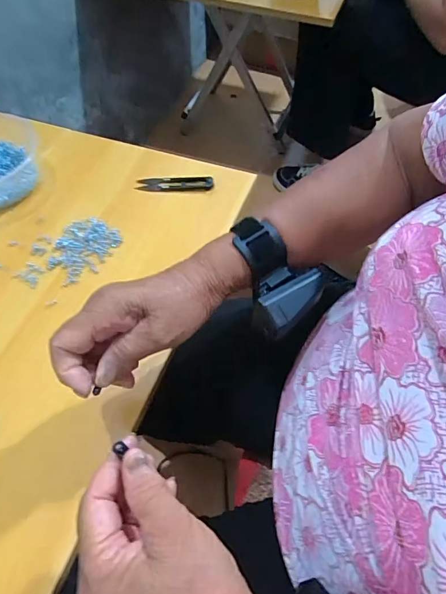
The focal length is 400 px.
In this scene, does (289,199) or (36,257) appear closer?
(289,199)

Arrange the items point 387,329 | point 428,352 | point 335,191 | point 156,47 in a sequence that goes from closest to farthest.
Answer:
point 428,352 < point 387,329 < point 335,191 < point 156,47

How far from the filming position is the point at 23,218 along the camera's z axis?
528mm

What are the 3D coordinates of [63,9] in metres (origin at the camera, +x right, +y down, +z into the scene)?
(-0.359, -0.653, 0.941)

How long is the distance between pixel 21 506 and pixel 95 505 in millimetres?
165

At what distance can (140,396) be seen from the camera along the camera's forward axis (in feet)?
1.32

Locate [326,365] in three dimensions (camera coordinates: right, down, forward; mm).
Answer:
(80, 52, 303)

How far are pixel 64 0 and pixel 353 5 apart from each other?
0.65 meters

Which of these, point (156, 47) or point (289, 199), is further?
point (156, 47)

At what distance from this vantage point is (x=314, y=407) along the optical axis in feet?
0.96

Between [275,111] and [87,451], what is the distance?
134.0cm

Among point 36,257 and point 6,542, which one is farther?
point 36,257

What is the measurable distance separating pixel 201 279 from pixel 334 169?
0.15 metres

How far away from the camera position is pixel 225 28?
1108 millimetres

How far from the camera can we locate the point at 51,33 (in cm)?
93.1

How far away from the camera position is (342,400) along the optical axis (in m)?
0.27

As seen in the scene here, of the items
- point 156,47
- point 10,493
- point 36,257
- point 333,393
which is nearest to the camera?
point 333,393

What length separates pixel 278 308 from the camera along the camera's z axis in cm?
31.9

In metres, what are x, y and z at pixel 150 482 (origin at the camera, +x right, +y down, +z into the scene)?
(-0.043, 0.112, 0.249)

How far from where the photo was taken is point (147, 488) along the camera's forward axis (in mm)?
244

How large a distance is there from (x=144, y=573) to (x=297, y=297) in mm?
208

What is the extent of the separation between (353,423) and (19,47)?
1.02 meters

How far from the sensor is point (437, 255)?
211 millimetres
